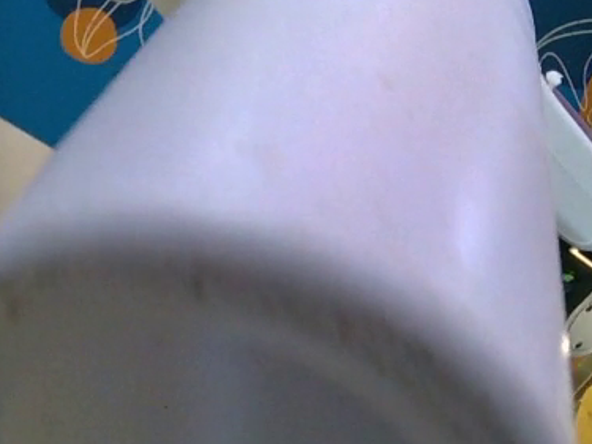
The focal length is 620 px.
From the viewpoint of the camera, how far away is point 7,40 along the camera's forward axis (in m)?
0.644

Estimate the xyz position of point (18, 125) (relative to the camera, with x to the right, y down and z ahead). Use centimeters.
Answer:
(-31.4, -10.8, 67.5)

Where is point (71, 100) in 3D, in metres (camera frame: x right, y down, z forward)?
(-0.251, -0.136, 0.673)

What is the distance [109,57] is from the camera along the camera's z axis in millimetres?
663

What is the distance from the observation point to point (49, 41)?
2.133 feet

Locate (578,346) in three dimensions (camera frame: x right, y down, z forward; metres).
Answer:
(0.205, 0.090, 0.470)

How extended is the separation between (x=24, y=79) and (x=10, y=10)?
7.5 centimetres

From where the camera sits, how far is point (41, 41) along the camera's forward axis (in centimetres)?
64.9

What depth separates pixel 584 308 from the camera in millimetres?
443

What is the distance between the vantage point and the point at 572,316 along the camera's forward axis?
441mm

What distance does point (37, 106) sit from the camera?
2.201ft

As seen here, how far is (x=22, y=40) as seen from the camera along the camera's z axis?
646mm

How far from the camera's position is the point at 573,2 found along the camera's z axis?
679 millimetres
